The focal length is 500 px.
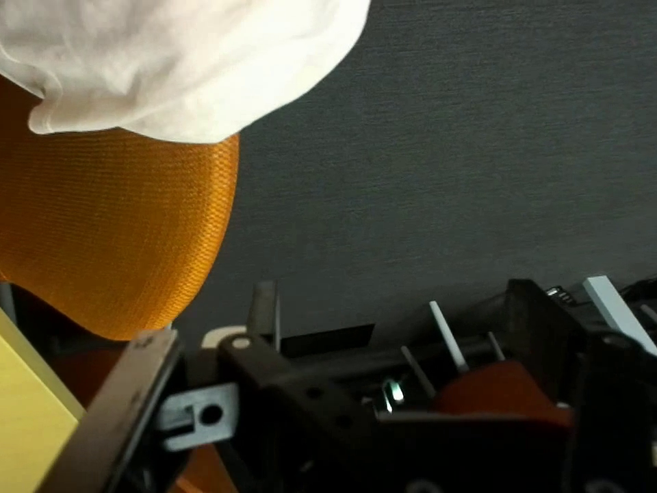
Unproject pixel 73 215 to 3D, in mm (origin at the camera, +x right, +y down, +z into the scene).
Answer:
(-215, -26, 415)

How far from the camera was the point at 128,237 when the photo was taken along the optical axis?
392mm

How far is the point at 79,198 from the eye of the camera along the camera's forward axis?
40.3 centimetres

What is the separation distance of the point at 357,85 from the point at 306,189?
28.8 centimetres

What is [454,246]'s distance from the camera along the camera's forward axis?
4.981 ft

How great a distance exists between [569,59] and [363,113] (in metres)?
0.446

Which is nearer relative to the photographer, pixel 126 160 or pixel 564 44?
pixel 126 160

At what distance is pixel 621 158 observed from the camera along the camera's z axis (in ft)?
4.494

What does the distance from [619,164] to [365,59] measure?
83.8 centimetres

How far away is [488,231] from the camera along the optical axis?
1500mm

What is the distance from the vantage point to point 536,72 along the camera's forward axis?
1.086 m

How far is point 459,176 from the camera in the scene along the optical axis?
128.9cm

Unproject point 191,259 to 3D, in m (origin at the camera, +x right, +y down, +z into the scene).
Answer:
(-0.104, 0.010, 0.378)

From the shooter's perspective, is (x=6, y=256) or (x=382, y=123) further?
(x=382, y=123)

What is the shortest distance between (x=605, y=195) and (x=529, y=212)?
227 mm

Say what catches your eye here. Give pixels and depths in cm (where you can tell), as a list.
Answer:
- curved orange chair (109, 226): 39.6 cm
- t-shirt (163, 61)

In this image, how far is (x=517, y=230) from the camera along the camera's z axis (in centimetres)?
152.4

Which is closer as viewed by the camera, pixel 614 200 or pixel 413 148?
pixel 413 148
